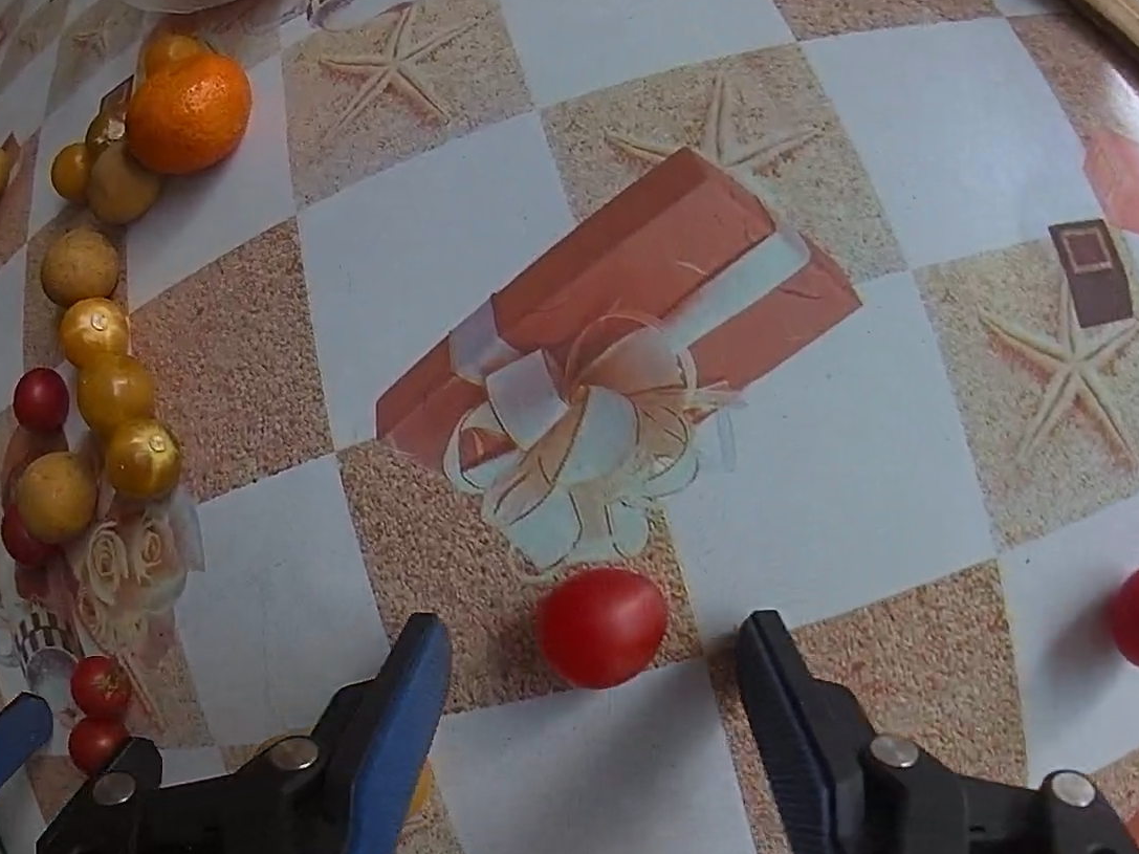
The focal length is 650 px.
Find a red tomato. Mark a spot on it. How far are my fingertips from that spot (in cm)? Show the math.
Where the fingertips would meet: pixel (597, 643), depth ≈ 12.9 cm
Red tomato: pixel (604, 618), depth ≈ 11.4 cm
Forward = object depth − fingertip depth = 11.4 − 12.9 = -1.5 cm
Right of the fingertips ≈ 0.1 cm
Down from the fingertips ≈ -0.9 cm
Total distance = √(forward² + right² + down²) = √((-1.5)² + 0.1² + (-0.9)²) = 1.8 cm
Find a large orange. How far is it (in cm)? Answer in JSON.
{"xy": [190, 112], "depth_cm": 12.5}
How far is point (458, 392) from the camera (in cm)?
13.6
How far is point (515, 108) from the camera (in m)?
0.137
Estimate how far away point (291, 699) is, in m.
0.140
